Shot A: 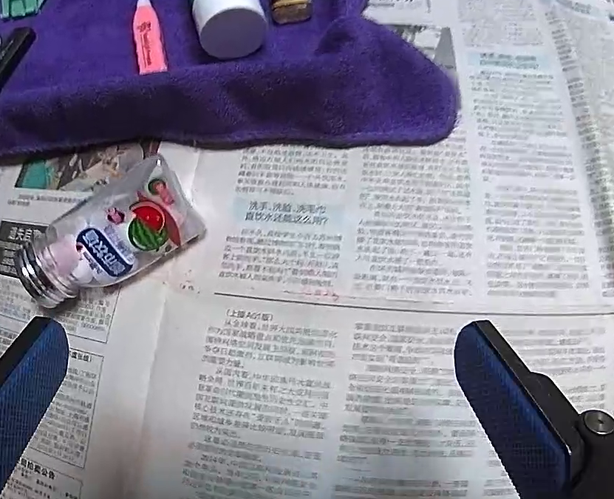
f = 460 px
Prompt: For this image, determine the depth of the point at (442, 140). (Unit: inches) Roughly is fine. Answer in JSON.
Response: {"answer_in": 8}

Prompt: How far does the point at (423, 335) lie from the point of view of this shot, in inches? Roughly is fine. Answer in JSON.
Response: {"answer_in": 7}

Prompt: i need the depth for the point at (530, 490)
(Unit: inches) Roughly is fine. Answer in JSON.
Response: {"answer_in": 3}

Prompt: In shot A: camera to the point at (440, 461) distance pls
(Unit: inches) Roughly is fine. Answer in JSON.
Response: {"answer_in": 6}

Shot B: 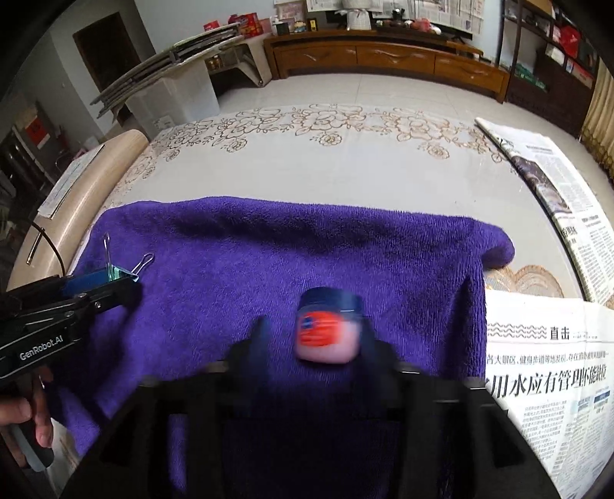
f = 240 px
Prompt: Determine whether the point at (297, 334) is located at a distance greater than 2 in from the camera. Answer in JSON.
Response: {"answer": true}

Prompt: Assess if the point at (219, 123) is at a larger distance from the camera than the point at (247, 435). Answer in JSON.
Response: {"answer": true}

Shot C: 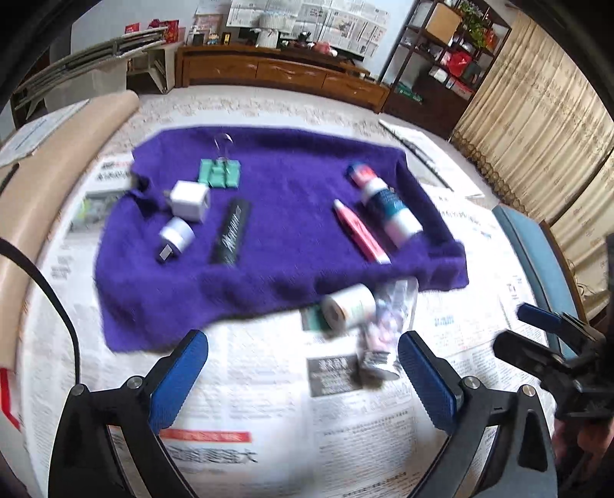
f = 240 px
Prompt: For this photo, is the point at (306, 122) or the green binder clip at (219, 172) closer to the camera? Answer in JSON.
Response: {"answer": "green binder clip at (219, 172)"}

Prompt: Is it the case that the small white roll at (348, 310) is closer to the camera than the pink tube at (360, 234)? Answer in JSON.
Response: {"answer": true}

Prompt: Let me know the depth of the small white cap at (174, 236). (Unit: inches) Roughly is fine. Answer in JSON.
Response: {"answer_in": 6}

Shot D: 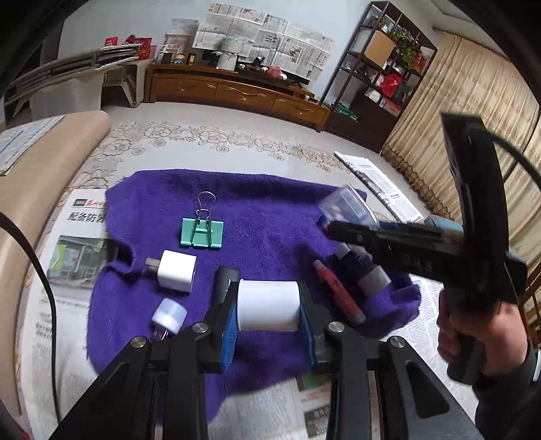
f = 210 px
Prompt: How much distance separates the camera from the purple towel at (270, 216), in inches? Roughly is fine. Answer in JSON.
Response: {"answer_in": 10}

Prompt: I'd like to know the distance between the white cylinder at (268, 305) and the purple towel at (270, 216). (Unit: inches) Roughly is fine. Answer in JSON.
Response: {"answer_in": 7}

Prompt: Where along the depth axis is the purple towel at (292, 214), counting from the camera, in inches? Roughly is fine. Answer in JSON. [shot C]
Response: {"answer_in": 9}

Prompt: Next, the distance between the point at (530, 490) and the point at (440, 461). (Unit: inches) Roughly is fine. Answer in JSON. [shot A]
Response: {"answer_in": 3}

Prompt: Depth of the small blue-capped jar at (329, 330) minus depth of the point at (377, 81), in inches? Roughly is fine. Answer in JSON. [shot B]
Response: {"answer_in": -43}

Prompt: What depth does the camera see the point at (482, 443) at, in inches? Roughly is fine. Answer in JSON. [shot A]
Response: {"answer_in": 6}

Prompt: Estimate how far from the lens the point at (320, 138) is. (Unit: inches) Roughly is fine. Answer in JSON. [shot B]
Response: {"answer_in": 9}

